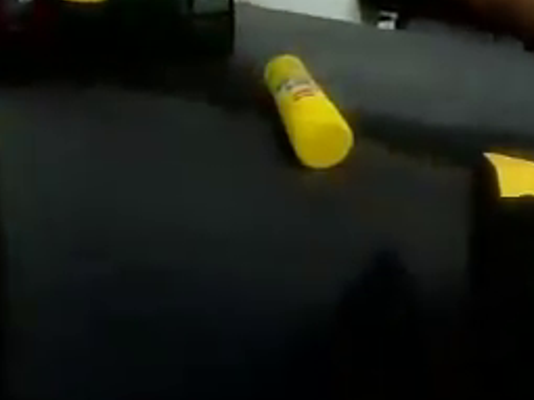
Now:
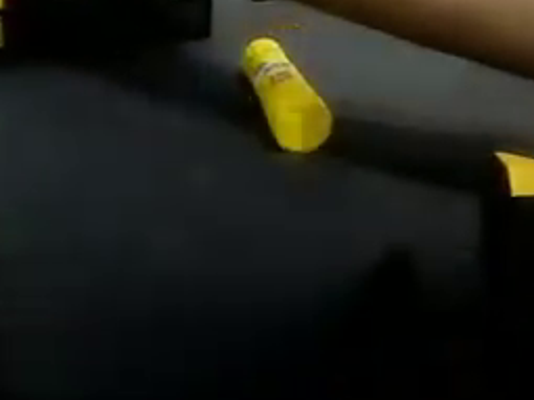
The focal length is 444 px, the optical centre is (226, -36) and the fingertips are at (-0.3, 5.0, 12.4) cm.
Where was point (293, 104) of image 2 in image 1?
[314, 120]
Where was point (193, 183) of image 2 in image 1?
[212, 194]
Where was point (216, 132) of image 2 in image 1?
[237, 147]
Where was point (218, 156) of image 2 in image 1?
[238, 169]
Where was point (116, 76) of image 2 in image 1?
[137, 92]
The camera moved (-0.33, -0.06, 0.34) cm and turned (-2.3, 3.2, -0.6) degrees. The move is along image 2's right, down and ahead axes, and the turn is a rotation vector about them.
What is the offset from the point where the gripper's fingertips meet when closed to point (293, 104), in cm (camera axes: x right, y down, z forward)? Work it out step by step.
In image 1: (314, 120)
Lens distortion: too large to triangulate
Depth by eye: about 20.6 cm
Right of the camera: about 3.3 cm
Down from the camera: about 6.8 cm
Offset = (right, down, depth) - fingertips = (3.3, 6.8, 20.6) - (-0.3, 5.0, 12.4) = (3.6, 1.8, 8.2) cm
Would the fingertips close on that exact spot? no
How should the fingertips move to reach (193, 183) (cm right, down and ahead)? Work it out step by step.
In image 1: (212, 194)
Lens distortion: too large to triangulate
Depth by eye: about 17.2 cm
Right of the camera: about -1.4 cm
Down from the camera: about 9.3 cm
Offset = (right, down, depth) - fingertips = (-1.4, 9.3, 17.2) - (-0.3, 5.0, 12.4) = (-1.1, 4.3, 4.8) cm
Would the fingertips close on that exact spot? no
